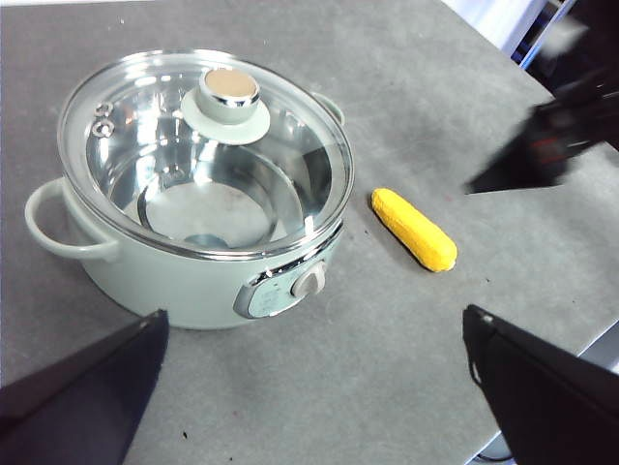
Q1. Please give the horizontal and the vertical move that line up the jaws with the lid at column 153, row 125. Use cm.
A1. 15.5 to the left, 2.1 up

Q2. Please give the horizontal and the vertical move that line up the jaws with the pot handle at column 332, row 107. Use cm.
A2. 1.7 to the right, 3.3 up

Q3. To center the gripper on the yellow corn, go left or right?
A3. right

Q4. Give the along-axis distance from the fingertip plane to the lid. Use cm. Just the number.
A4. 31.2

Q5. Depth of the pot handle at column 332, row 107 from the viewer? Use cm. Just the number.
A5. 47.6

